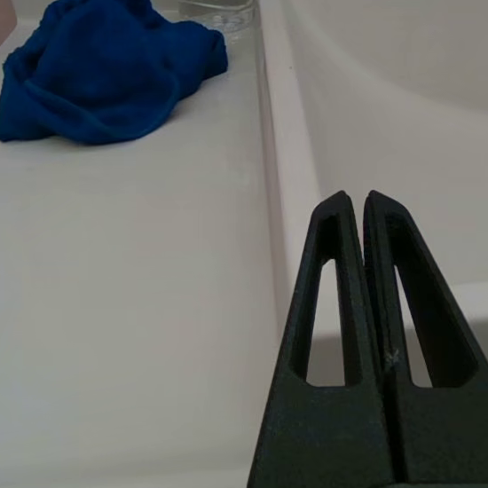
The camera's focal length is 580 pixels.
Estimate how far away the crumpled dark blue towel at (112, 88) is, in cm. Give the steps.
Actual span: about 9.4 cm
Opposite edges: (39, 23), (157, 128)
Apparent span = sqrt((157 - 39)^2 + (128 - 23)^2) = 158 px
Distance = focal length * actual span / apparent span = 580 * 9.4 / 158 = 34.5 cm
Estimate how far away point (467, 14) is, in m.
0.444
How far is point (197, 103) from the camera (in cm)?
38.6
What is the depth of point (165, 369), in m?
0.225
